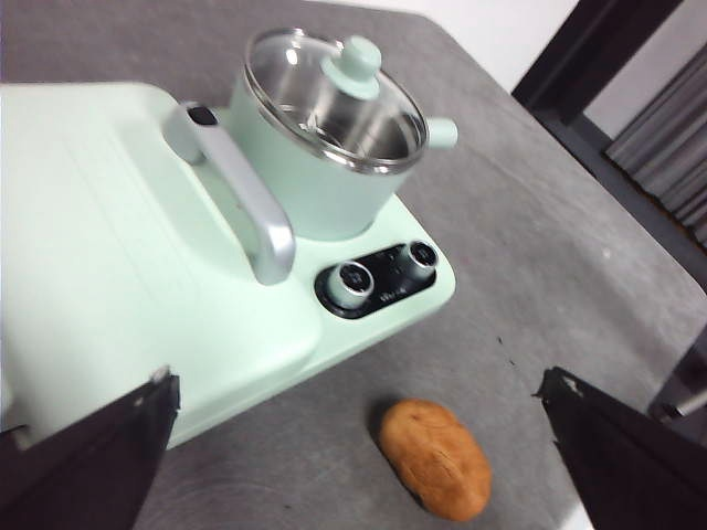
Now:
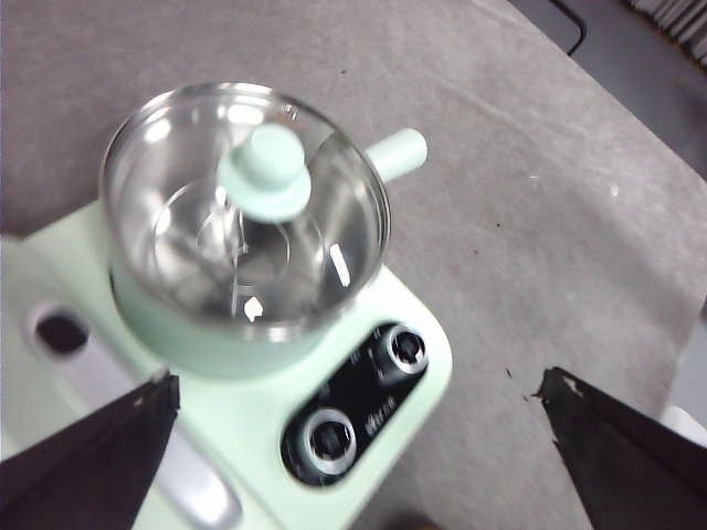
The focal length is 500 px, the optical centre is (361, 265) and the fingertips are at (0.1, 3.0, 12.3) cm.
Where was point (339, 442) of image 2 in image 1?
[362, 283]
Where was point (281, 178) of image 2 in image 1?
[363, 68]
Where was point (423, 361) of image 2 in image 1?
[433, 268]
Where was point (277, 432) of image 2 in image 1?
[313, 273]
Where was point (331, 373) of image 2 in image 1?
[360, 256]
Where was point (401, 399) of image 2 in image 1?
[411, 292]
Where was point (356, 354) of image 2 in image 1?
[380, 253]
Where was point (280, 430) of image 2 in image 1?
[315, 272]
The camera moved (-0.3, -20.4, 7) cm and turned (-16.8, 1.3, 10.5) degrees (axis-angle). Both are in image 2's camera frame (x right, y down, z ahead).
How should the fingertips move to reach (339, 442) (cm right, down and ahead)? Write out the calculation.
Match in image 1: (362, 283)
Lens distortion: small
Corrected for the turn = (362, 283) rotated by (16.8, -1.3, -10.5) degrees = (340, 135)
Disparity in y = 135 − 442 = -307 px
Pixels from centre = 135 − 265 = -130 px
Depth = (focal length × move down − pixels from centre × move ahead) / disparity = (500 × (-20.4) − (-130) × 7) / (-307) = (-10200 − (-910)) / (-307) = -9290 / (-307) = 30.3 cm
Right of the camera = (x − centre x) × depth / focal length = (339 − 361) × 30.3 / 500 = -1.3 cm
Down from the camera = (y − centre y) × depth / focal length = (442 − 265) × 30.3 / 500 = 10.7 cm
Offset = (right, down, depth) − fingertips = (-1.3, 10.7, 30.3) − (0.1, 3.0, 12.3) = (-1.4, 7.7, 18.0) cm
If I closed now, would that point be between the fingertips? no
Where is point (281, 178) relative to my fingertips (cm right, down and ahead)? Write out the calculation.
Match in image 1: (363, 68)
Lens distortion: small
Corrected for the turn = (363, 68) rotated by (16.8, -1.3, -10.5) degrees = (293, -124)
Disparity in y = -124 − 178 = -302 px
Pixels from centre = -124 − 265 = -389 px
Depth = (focal length × move down − pixels from centre × move ahead) / disparity = (500 × (-20.4) − (-389) × 7) / (-302) = (-10200 − (-2723)) / (-302) = -7477 / (-302) = 24.8 cm
Right of the camera = (x − centre x) × depth / focal length = (281 − 361) × 24.8 / 500 = -4.0 cm
Down from the camera = (y − centre y) × depth / focal length = (178 − 265) × 24.8 / 500 = -4.3 cm
Offset = (right, down, depth) − fingertips = (-4.0, -4.3, 24.8) − (0.1, 3.0, 12.3) = (-4.1, -7.3, 12.5) cm
If I closed now, would that point be between the fingertips? no
